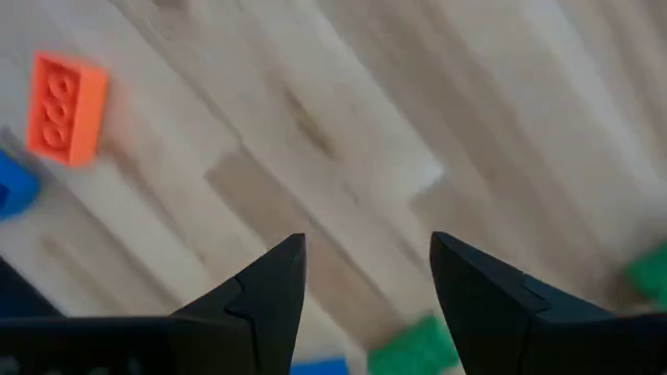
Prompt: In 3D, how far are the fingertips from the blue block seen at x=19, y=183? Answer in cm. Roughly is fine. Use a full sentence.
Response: The gap between the jaw tips and the blue block seen at x=19, y=183 is about 27 cm.

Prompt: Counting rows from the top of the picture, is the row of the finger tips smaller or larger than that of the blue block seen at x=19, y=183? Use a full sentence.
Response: The row number is larger for the finger tips.

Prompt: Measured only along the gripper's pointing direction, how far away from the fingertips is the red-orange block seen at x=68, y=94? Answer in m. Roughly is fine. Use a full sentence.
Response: The fingertips would draw even with the red-orange block seen at x=68, y=94 after a forward move of 0.12 m.

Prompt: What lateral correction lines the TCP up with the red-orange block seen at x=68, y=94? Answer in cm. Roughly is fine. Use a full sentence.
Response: Measured sideways from the fingers, the position of the red-orange block seen at x=68, y=94 is 18 cm to the left.

